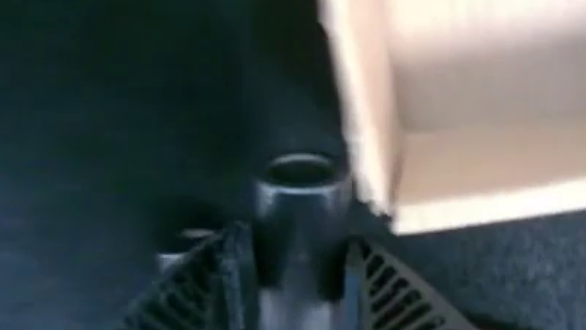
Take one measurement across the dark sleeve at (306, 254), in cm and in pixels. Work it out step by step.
Actual span ≈ 1.7 cm
Edges: (254, 253), (344, 256)
Span in the image = √((344 - 254)² + (256 - 253)²) = 90 px
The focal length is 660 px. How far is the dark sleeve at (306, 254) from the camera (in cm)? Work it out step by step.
Depth = focal length · actual span / span in the image = 660 · 1.7 / 90 = 12.5 cm
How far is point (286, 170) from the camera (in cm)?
12.4
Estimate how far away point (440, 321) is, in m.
0.11
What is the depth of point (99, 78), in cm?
17.2
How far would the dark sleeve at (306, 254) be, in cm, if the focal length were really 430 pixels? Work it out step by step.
Depth = focal length · actual span / span in the image = 430 · 1.7 / 90 = 8.1 cm
